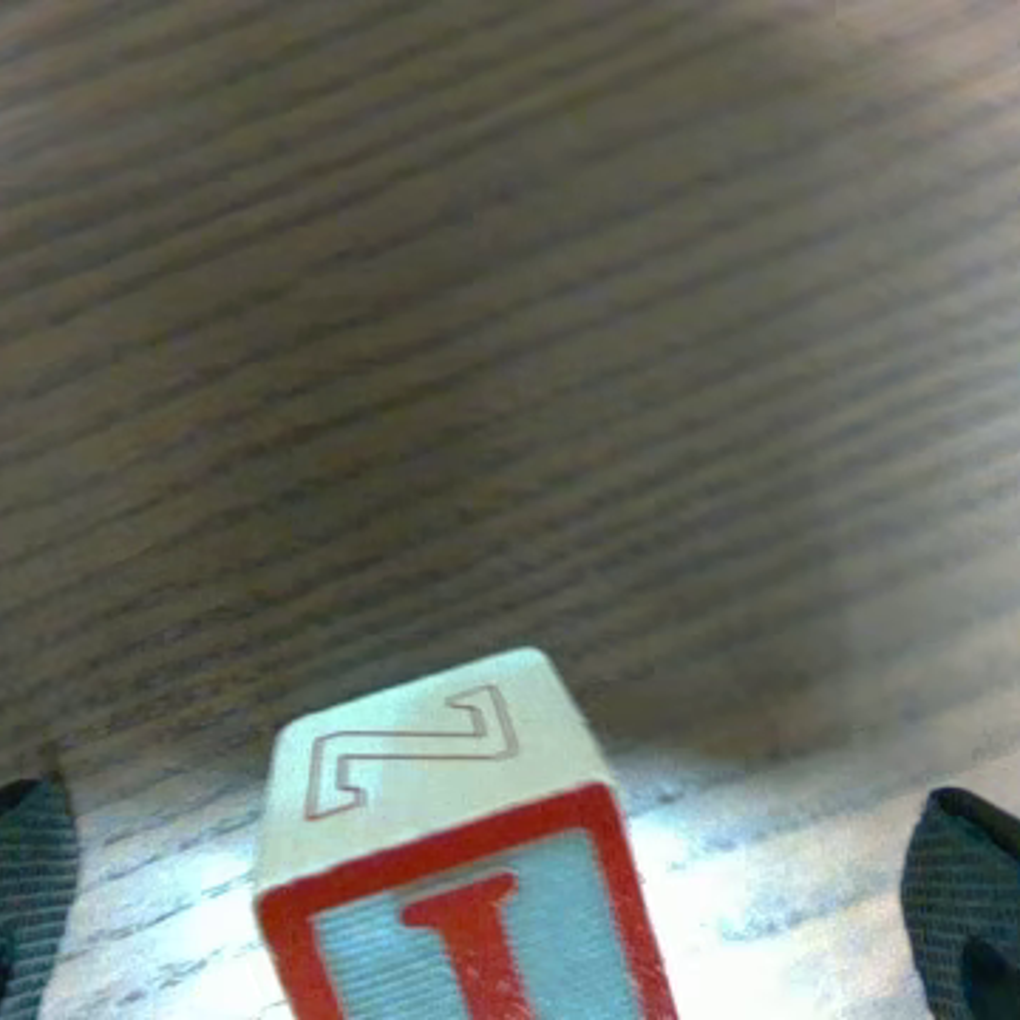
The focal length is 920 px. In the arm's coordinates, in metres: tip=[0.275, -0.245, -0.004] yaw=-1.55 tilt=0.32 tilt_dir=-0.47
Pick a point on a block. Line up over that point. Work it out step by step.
Block: pixel (451, 896)
Going straight down, the gripper lands at: (471, 835)
Gap right in the image ≈ -0.005 m
Gap up in the image ≈ 0.009 m, ignoring height (the point only appears below the landing spot because of the viewpoint)
Image right, in the arm's axes = (cos(yaw), sin(yaw)) = (cos(-1.55), sin(-1.55)) = (0.021, -1.000)
Image up, in the arm's axes = (-sin(yaw), cos(yaw)) = (1.000, 0.021)
Move = gap right · image right + gap up · image up = -0.005 · (0.021, -1.000) + 0.009 · (1.000, 0.021) = (0.009, 0.005) m
Goal = tip + move = (0.275, -0.245) + (0.009, 0.005) = (0.284, -0.240) m
Distance to move = √(0.009² + 0.005²) = 0.010 m
Already lined up (within 0.02 m)? 0.010 < 0.02, so yes
